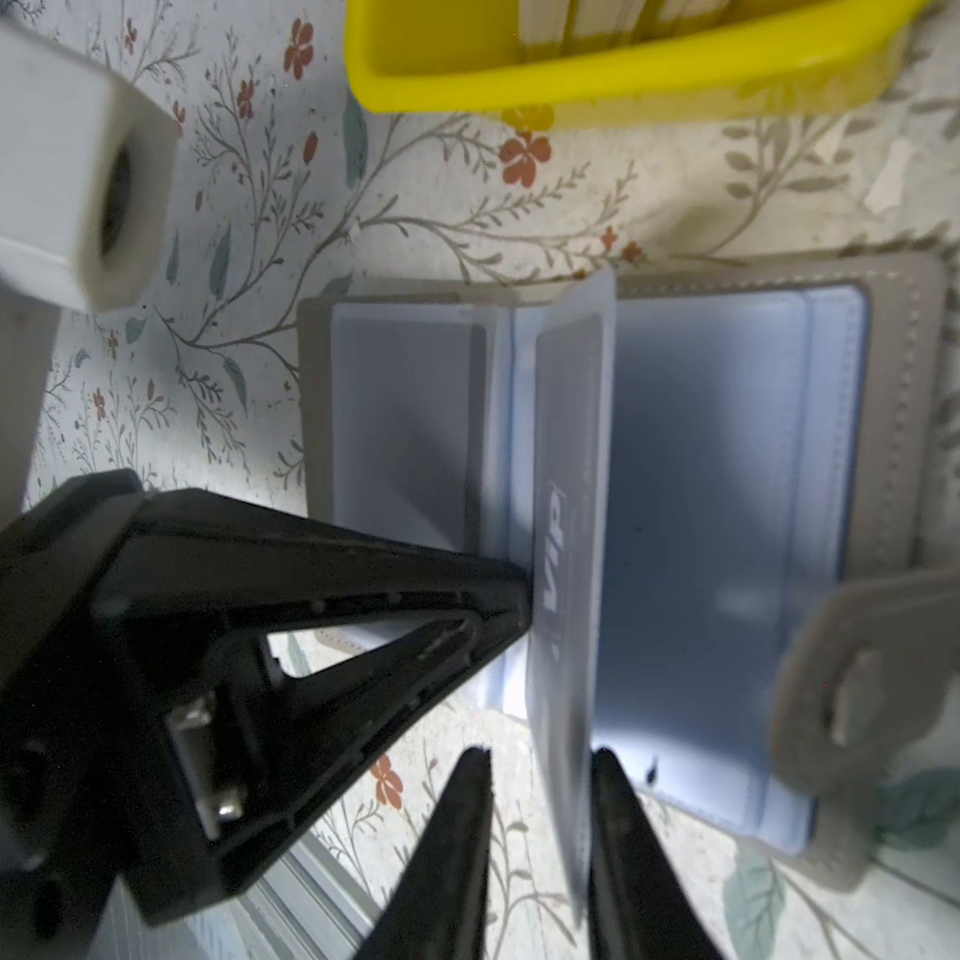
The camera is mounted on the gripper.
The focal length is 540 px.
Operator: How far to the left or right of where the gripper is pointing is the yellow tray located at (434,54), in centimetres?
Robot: left 1.8 centimetres
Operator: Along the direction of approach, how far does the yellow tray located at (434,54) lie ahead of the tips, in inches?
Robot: about 2.4 inches
